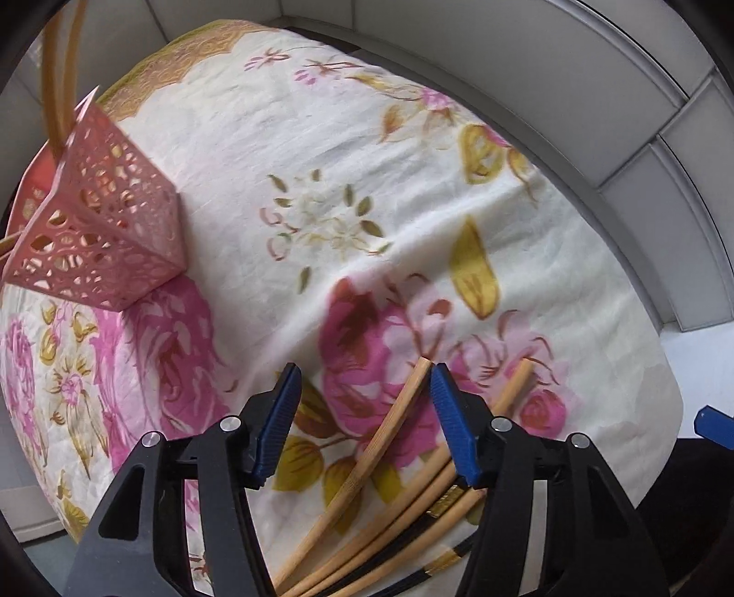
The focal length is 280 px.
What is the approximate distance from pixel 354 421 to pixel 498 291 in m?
0.094

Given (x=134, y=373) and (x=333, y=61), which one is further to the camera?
(x=333, y=61)

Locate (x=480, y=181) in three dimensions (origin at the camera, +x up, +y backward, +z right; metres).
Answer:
(0.069, -0.144, 0.066)

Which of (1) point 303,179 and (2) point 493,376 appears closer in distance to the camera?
(2) point 493,376

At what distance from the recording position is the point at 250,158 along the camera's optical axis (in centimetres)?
15.4

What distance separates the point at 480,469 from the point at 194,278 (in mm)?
159

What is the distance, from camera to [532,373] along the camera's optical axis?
4.87 inches

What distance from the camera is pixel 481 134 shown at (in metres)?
0.153

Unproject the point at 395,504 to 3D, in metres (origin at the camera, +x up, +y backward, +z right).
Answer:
(-0.097, -0.109, 0.014)

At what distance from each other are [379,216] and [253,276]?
72mm

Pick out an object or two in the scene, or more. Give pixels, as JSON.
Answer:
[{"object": "pink lattice holder", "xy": [101, 229]}]

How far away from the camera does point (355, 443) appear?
0.393 feet

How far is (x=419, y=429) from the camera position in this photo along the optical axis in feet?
0.396

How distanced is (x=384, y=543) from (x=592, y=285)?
0.605ft

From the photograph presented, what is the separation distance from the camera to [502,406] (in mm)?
116

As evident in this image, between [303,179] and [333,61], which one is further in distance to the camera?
[333,61]

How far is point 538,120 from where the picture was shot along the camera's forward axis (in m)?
0.403

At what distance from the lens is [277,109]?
16.3 centimetres
